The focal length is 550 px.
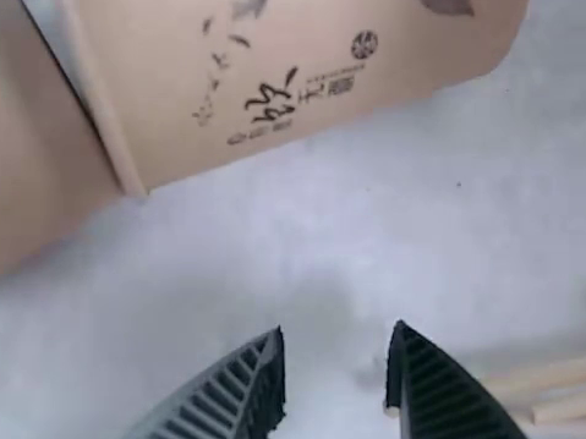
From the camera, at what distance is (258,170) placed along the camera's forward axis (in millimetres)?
131

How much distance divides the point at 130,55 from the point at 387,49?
4.2cm

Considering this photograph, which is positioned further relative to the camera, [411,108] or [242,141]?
[411,108]

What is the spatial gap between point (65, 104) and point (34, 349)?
6.3 cm

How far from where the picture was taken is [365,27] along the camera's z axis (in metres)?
0.090

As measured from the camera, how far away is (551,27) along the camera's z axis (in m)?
0.137

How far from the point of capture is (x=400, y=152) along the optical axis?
0.435ft

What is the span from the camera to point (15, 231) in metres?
0.096

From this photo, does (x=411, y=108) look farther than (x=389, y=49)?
Yes

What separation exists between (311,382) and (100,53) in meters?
0.084

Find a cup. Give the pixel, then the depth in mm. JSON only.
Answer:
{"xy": [279, 51], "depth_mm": 86}

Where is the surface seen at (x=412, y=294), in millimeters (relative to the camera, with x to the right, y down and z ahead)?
(28, 18, 130)

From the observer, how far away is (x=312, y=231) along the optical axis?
131 mm

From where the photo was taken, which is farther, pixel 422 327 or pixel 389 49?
pixel 422 327

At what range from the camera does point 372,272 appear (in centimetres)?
13.0

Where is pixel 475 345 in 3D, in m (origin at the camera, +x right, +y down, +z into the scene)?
(0.043, 0.029, 0.129)

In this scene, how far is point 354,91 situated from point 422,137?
41 millimetres

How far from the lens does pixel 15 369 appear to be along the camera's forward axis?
0.125 metres
